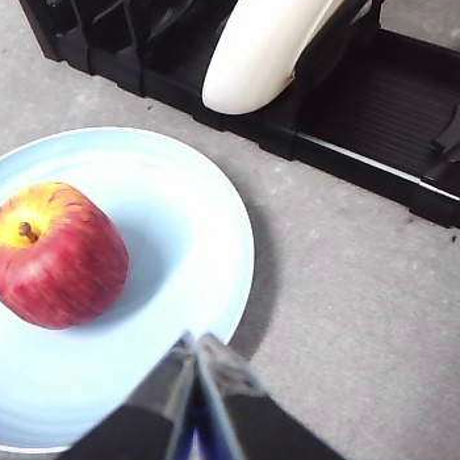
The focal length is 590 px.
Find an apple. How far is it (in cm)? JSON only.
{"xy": [51, 255], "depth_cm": 27.6}
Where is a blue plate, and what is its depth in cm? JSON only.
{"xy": [174, 231], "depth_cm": 35.1}
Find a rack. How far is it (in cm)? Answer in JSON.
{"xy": [371, 93], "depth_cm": 38.2}
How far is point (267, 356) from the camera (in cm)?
30.5
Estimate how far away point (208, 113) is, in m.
0.386
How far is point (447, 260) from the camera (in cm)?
31.8
